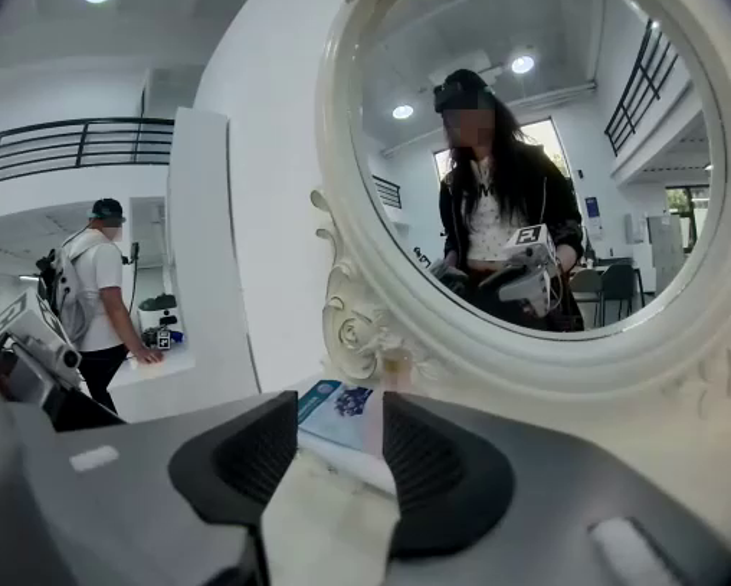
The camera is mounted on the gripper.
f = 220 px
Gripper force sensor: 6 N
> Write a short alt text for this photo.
Gripper reaching for packet beneath ornate mirror
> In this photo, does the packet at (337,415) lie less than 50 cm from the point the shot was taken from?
Yep
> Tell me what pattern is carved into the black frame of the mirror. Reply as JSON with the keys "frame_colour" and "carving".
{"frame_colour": "cream or off-white, not black", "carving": "scrolls and curls"}
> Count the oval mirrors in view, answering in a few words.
One mirror
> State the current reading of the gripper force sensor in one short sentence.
The gripper force sensor reads 6 N.
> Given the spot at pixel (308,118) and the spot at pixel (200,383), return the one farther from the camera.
spot at pixel (200,383)
